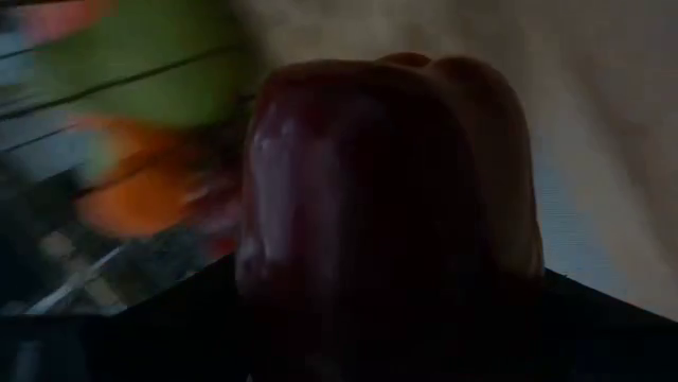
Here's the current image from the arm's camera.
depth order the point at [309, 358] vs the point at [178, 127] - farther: the point at [178, 127]
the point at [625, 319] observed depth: 59 millimetres
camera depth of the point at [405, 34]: 143 millimetres
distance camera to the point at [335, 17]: 157 millimetres
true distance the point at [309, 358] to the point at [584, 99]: 134 millimetres
